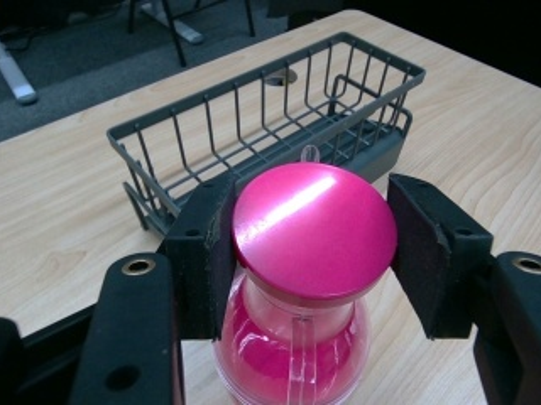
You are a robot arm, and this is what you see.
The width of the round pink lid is 1.5 in.
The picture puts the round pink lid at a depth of 3.4 in.
